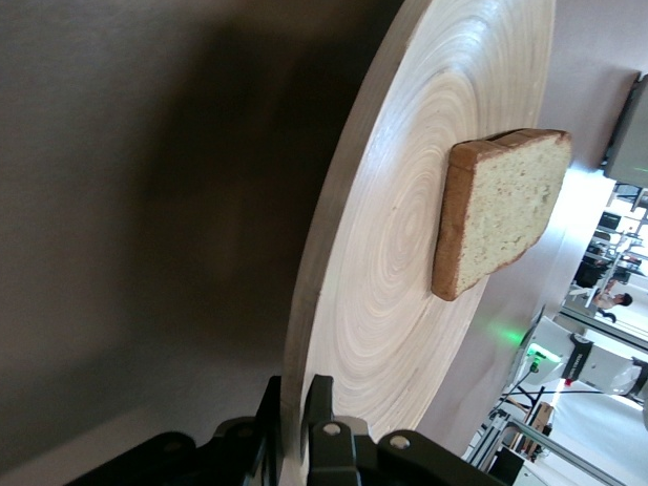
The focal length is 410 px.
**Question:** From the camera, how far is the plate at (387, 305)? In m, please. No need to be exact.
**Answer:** 0.25 meters, roughly.

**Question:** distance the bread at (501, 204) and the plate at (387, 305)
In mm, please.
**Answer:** It comes to 106 millimeters.

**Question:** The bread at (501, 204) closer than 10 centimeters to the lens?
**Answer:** no

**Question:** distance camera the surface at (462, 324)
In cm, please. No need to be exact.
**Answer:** Close to 35 centimeters.

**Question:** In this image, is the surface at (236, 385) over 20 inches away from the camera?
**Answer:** no

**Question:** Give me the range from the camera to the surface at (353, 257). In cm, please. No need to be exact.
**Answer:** It's roughly 20 centimeters from the lens.

